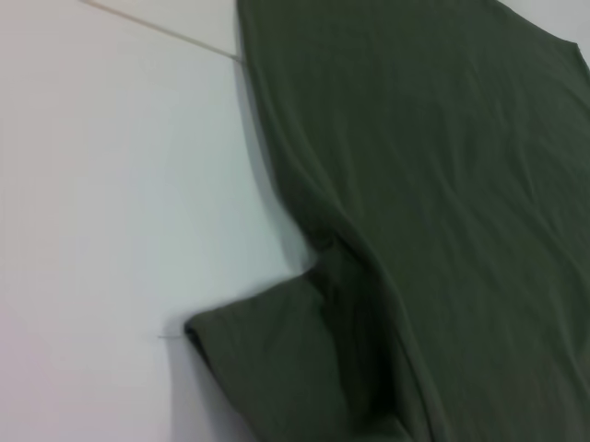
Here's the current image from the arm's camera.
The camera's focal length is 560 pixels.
<question>which one is more distant the sleeve at pixel <266, 363> or pixel <55, 279></question>
<answer>the sleeve at pixel <266, 363></answer>
<question>Range to pixel <414, 321>? Report lengths in inches.</question>
<answer>11 in</answer>
<question>Find the depth of pixel <536, 210>. Report lengths in inches.</question>
<answer>17 in</answer>
<question>Pixel <408, 244> is less than 20 in from camera, true? Return a boolean.</question>
<answer>true</answer>
<question>i need the depth for pixel <364, 320>
Report lengths in inches.</question>
<answer>11 in</answer>
